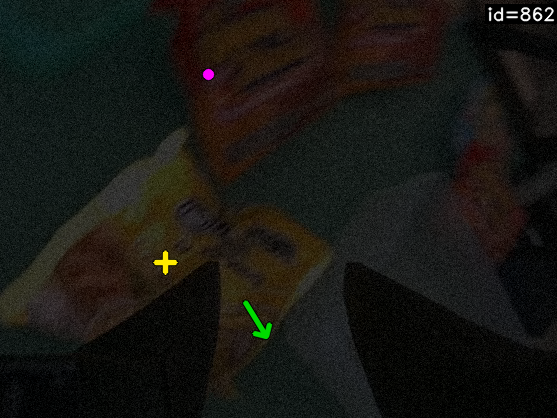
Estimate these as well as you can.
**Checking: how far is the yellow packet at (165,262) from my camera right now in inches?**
6.9 inches

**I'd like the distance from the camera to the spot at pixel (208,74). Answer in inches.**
8.6 inches

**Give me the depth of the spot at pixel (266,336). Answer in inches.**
8.6 inches

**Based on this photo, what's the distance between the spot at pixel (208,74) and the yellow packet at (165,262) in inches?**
4.4 inches

